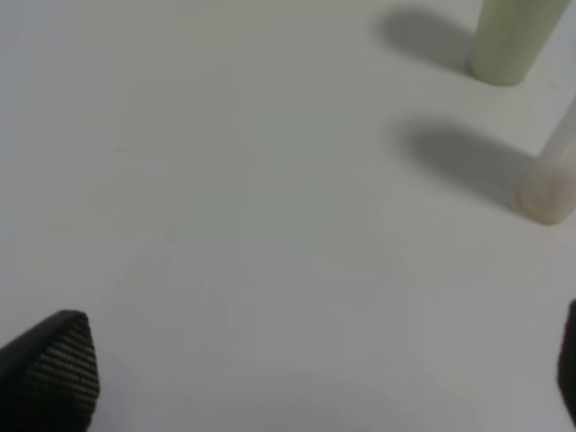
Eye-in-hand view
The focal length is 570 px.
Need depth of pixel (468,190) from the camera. 39.8 centimetres, roughly.
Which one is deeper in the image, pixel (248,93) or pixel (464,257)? It's pixel (248,93).
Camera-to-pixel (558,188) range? 36.0 centimetres from the camera.
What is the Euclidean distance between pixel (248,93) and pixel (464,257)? Roughly 21.4 centimetres in a straight line.
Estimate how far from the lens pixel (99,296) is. 33.5 centimetres.
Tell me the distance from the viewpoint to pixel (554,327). Roughly 33.1 centimetres.
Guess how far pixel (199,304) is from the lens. Looks like 33.3 centimetres.
